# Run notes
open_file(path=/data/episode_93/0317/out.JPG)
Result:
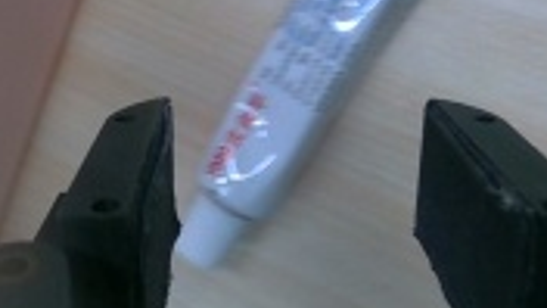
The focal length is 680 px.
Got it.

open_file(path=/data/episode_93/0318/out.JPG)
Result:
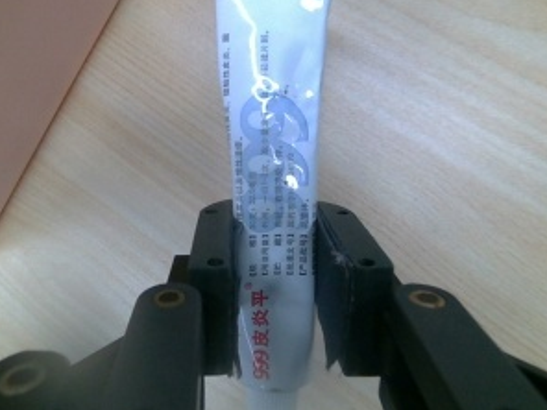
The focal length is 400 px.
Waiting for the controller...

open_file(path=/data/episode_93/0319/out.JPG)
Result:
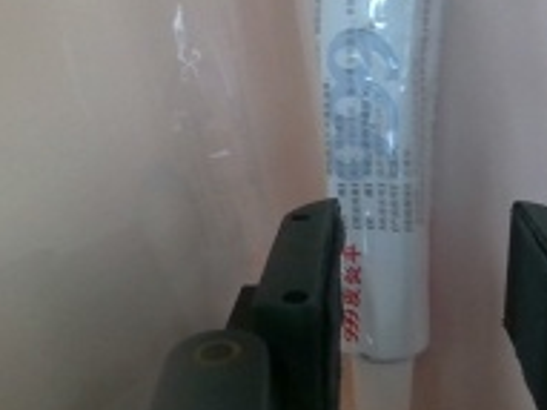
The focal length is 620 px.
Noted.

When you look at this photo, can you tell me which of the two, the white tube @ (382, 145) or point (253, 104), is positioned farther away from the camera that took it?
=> point (253, 104)
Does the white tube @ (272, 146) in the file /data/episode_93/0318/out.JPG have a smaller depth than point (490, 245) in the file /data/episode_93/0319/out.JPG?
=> yes
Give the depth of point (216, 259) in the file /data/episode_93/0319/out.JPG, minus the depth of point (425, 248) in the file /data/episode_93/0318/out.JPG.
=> 24 mm
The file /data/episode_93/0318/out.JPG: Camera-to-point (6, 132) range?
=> approximately 125 mm
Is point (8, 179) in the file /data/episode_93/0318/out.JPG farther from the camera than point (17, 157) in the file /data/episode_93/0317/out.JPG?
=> no
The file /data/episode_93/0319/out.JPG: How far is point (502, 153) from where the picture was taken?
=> approximately 141 mm
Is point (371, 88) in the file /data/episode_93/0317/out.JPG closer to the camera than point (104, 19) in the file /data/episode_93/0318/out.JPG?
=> no
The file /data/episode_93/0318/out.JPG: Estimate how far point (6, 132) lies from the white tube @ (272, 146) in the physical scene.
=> approximately 96 mm
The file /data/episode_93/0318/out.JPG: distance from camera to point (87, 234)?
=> approximately 155 mm
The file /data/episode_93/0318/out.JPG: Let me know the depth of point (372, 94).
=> approximately 142 mm
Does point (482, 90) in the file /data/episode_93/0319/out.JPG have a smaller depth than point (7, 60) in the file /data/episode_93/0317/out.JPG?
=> yes
